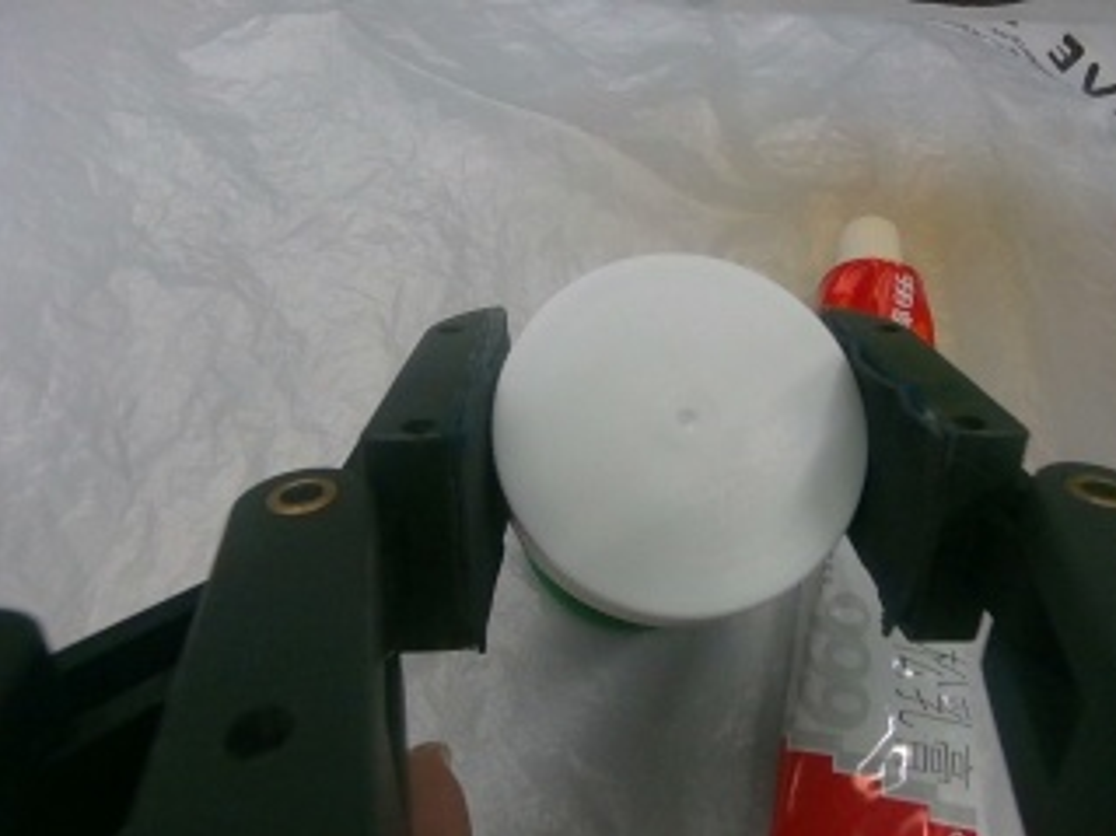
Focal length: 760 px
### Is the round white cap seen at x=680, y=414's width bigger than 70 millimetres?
No

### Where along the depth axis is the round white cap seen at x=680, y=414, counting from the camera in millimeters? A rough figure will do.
76 millimetres

